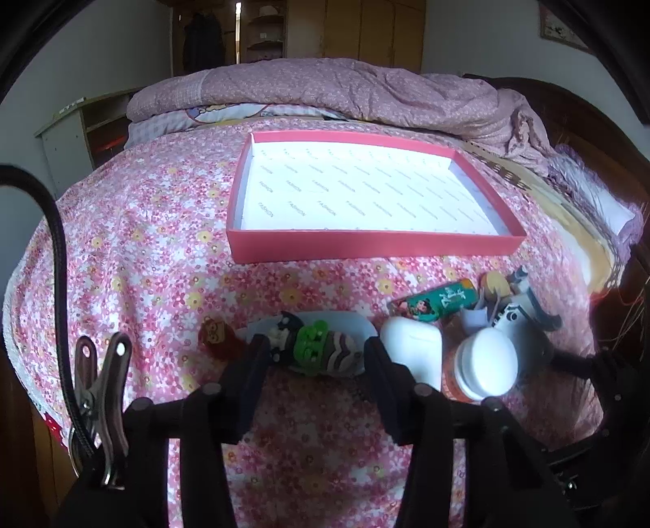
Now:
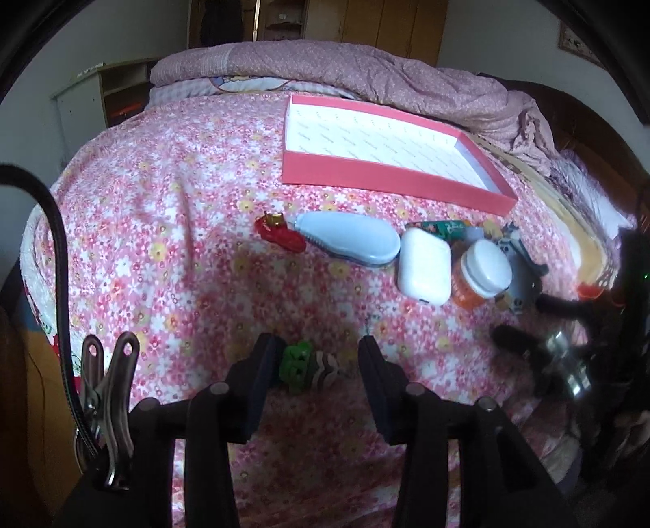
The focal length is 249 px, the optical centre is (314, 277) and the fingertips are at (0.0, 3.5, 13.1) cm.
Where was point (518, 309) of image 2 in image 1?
[524, 383]
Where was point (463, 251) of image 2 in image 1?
[458, 341]
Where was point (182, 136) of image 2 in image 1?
[133, 201]
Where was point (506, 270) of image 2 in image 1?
[509, 367]
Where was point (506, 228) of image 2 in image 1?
[513, 276]
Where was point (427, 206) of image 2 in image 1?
[418, 268]
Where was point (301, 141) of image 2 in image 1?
[262, 195]
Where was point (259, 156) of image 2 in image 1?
[213, 222]
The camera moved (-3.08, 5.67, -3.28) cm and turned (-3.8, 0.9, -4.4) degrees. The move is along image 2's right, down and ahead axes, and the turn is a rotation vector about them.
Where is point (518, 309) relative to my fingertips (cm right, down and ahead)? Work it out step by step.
Same point in image 1: (524, 383)
Lens distortion: too large to triangulate
Depth by eye: about 16.9 cm
Right of the camera: about 18.6 cm
Down from the camera: about 2.9 cm
Offset = (right, down, depth) - fingertips = (18.6, 2.9, 16.9) - (0.0, 3.5, 13.1) = (18.6, -0.6, 3.8) cm
Between the fingers? no
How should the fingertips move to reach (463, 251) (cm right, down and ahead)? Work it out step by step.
Same point in image 1: (458, 341)
Lens distortion: too large to triangulate
Depth by eye: about 17.5 cm
Right of the camera: about 12.0 cm
Down from the camera: about -2.2 cm
Offset = (right, down, depth) - fingertips = (12.0, -2.2, 17.5) - (0.0, 3.5, 13.1) = (12.0, -5.7, 4.4) cm
Between the fingers? no
